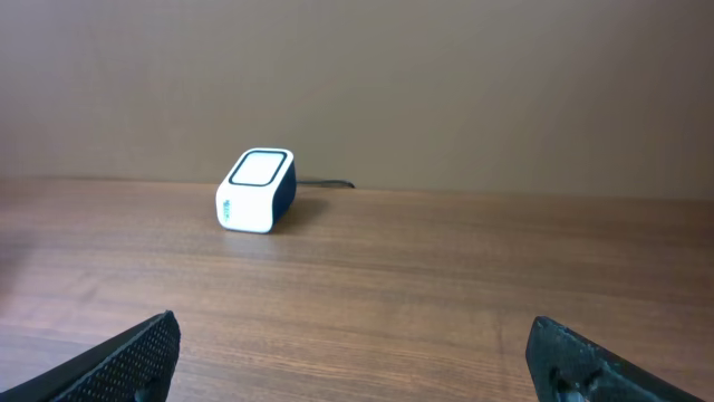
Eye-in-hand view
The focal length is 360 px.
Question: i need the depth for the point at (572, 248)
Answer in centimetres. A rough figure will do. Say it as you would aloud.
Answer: Forty-five centimetres.

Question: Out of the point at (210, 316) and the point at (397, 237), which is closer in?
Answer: The point at (210, 316).

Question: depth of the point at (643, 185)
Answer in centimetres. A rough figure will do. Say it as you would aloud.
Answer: Fifty-six centimetres.

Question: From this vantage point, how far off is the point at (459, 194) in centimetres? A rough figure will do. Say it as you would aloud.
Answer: Sixty centimetres.

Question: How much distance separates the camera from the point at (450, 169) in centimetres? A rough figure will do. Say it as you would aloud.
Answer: Sixty centimetres.

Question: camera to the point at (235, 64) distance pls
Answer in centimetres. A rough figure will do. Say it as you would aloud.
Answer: Fifty-nine centimetres.

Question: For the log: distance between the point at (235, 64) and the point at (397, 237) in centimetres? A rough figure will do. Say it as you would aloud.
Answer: Thirty-eight centimetres.

